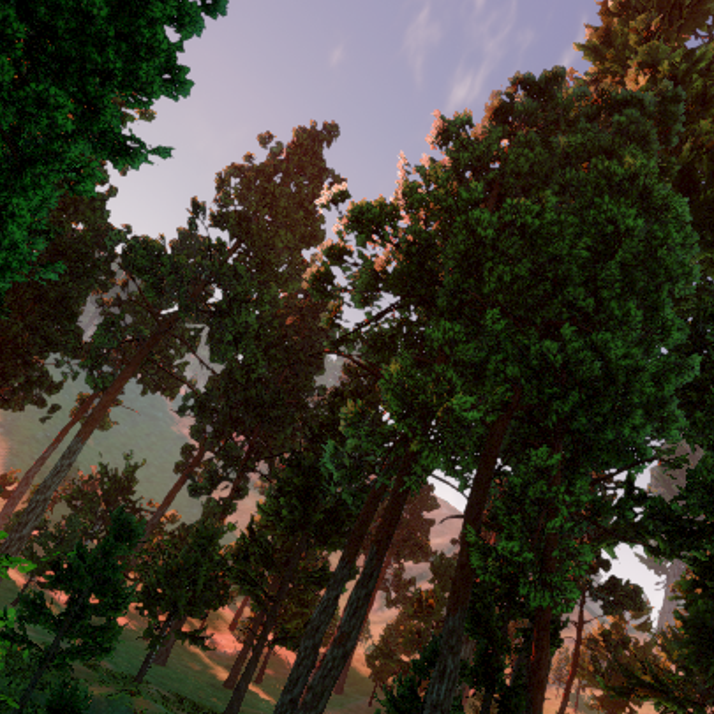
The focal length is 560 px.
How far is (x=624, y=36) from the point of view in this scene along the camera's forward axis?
3968 cm

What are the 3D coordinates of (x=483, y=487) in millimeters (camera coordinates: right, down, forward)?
(3994, 4044, 17201)

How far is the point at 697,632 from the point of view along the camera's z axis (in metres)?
25.7

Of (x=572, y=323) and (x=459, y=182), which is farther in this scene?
(x=459, y=182)

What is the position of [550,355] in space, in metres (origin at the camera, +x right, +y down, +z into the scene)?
(5.43, -0.05, 15.27)

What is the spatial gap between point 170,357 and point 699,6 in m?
56.2

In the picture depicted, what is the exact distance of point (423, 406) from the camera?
1745 cm

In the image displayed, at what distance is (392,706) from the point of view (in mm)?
18023

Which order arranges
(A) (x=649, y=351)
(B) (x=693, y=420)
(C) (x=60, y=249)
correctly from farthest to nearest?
(C) (x=60, y=249)
(B) (x=693, y=420)
(A) (x=649, y=351)

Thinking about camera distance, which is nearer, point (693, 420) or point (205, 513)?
point (693, 420)

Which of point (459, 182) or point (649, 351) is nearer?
point (649, 351)

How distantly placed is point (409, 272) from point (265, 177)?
33406 millimetres

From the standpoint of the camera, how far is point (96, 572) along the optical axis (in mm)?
24514

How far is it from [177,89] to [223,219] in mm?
28633

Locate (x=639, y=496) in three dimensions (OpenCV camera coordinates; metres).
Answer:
(12.38, 6.08, 23.65)

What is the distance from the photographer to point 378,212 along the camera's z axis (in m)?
17.7

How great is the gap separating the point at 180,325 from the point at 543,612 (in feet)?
177

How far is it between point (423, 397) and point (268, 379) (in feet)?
110

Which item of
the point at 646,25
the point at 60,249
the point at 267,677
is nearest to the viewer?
the point at 646,25

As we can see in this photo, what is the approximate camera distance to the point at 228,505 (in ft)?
136

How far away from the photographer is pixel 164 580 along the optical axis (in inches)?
1218

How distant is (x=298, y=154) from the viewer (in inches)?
1925

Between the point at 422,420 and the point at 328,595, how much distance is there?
25.1 ft
